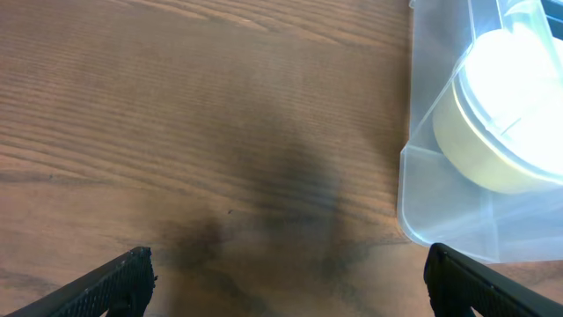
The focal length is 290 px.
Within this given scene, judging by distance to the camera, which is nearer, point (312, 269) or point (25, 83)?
point (312, 269)

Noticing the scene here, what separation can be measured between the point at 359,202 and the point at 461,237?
0.247ft

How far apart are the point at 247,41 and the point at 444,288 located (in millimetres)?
255

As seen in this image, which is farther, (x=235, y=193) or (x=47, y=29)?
(x=47, y=29)

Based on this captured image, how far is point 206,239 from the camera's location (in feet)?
0.61

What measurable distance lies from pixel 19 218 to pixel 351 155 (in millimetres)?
229

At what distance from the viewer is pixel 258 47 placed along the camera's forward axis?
0.894ft

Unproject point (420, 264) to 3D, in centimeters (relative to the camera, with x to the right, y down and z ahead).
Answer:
(9.4, 7.2, 19.3)

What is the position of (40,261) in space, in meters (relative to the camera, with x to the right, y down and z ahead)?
(-0.145, 0.061, 0.168)

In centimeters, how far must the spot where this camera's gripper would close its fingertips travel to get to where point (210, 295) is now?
9.9

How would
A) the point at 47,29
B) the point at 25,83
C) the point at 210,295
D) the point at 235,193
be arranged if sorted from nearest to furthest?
1. the point at 210,295
2. the point at 235,193
3. the point at 25,83
4. the point at 47,29

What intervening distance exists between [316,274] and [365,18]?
270 mm

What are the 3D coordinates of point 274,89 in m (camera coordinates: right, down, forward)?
(-0.008, -0.061, 0.250)

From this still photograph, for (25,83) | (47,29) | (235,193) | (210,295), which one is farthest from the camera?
(47,29)

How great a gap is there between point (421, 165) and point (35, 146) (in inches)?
11.34

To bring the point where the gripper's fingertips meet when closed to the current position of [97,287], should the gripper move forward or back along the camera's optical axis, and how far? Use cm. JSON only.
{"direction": "back", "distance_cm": 2.6}

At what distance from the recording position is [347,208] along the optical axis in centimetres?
20.6

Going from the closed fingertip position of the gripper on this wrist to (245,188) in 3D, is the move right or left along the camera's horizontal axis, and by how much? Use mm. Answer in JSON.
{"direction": "left", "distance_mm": 26}

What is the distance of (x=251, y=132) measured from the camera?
227mm

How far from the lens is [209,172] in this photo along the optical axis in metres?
0.21

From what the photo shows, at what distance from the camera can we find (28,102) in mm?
217

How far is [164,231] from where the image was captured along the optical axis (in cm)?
18.5

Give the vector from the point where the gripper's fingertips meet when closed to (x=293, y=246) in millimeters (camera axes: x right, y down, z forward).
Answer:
(8, 25, 94)

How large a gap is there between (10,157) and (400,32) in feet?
1.19

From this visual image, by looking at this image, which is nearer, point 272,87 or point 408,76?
point 272,87

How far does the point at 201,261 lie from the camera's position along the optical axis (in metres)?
0.18

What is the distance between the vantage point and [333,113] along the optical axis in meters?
0.24
